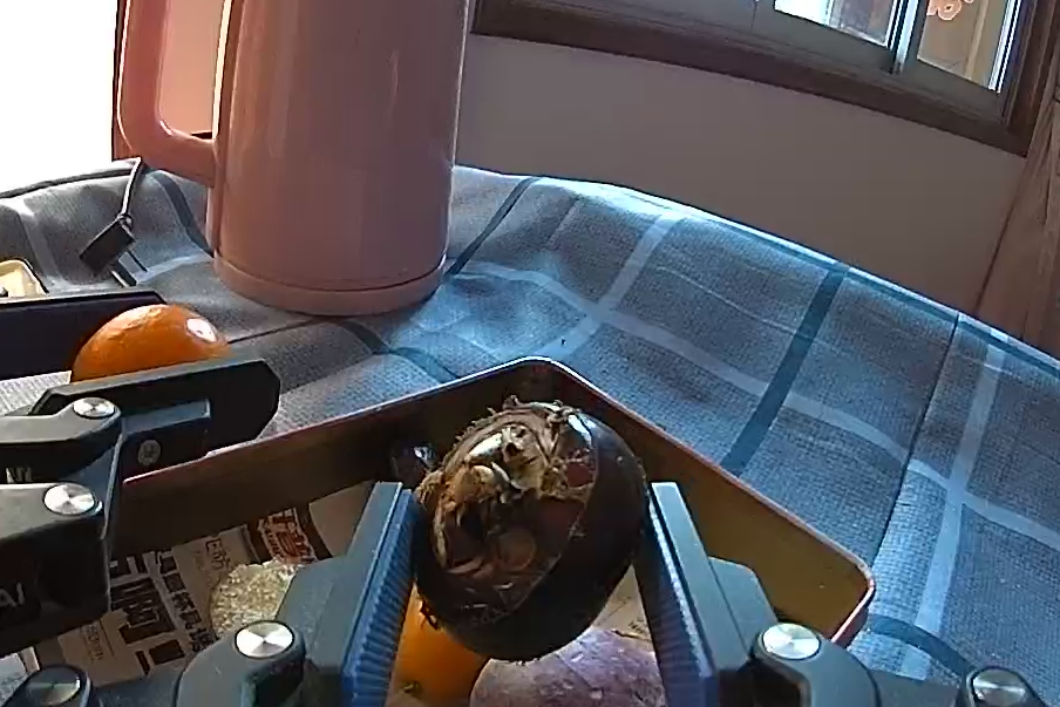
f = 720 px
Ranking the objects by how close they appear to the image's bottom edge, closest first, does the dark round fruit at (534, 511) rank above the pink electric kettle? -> Yes
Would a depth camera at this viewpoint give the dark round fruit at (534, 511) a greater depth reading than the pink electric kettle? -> No
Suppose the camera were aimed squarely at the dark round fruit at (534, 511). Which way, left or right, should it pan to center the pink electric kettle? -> Left
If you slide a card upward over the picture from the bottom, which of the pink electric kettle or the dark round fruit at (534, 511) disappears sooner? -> The dark round fruit
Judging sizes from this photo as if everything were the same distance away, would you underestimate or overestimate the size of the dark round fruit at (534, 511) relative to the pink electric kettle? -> Overestimate
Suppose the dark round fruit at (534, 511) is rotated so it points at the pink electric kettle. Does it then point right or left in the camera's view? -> Left
